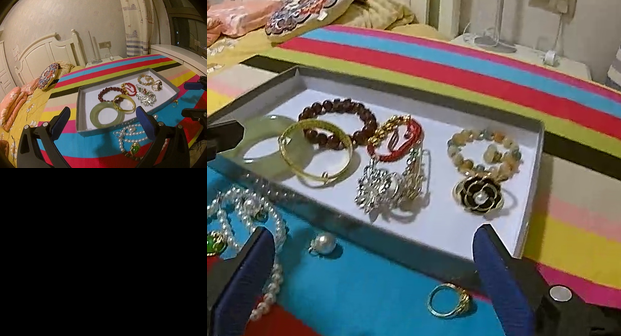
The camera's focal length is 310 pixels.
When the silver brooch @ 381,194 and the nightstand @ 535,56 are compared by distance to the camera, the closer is the silver brooch.
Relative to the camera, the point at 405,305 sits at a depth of 16.8 cm.
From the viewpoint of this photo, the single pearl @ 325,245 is 18.5 cm away.
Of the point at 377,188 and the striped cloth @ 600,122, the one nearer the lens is the point at 377,188.
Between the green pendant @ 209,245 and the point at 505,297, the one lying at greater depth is the green pendant @ 209,245.
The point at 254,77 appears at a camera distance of 40.3 cm.
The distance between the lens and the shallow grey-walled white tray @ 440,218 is 21.7 cm.
